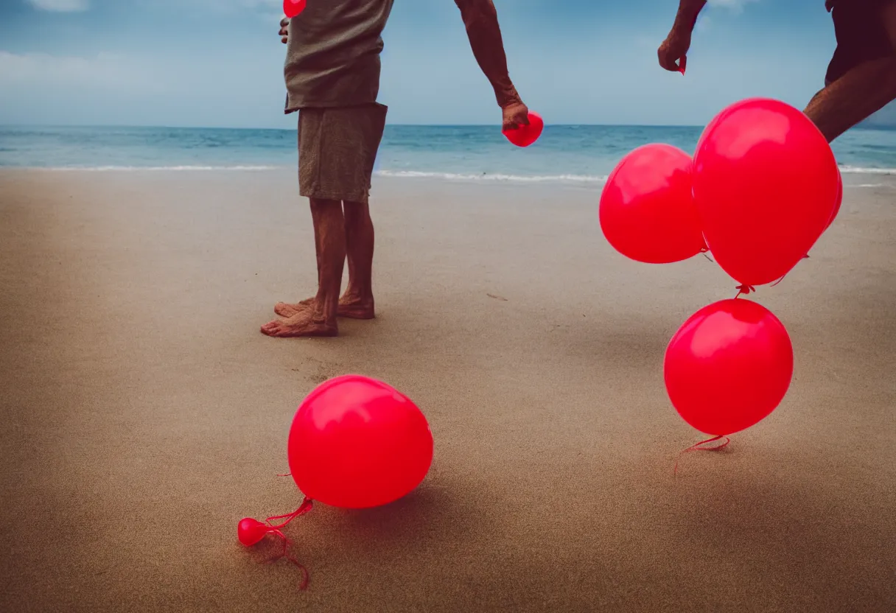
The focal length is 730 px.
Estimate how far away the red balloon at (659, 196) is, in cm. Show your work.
Opposite edges: (652, 143), (652, 263)
Actual size ~ 32.4 cm
Apparent size = 263 - 143 = 120 px
Depth = focal length * actual size / apparent size = 730 * 32.4 / 120 = 197.1 cm
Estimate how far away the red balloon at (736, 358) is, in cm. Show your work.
Opposite edges: (728, 299), (728, 435)
Actual size ~ 29.2 cm
Apparent size = 435 - 299 = 136 px
Depth = focal length * actual size / apparent size = 730 * 29.2 / 136 = 156.7 cm
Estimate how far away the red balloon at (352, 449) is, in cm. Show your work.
Opposite edges: (287, 444), (434, 444)
Actual size ~ 28.6 cm
Apparent size = 434 - 287 = 147 px
Depth = focal length * actual size / apparent size = 730 * 28.6 / 147 = 142.0 cm
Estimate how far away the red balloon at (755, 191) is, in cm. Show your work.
Opposite edges: (761, 98), (761, 285)
Actual size ~ 38.0 cm
Apparent size = 285 - 98 = 187 px
Depth = focal length * actual size / apparent size = 730 * 38.0 / 187 = 148.3 cm
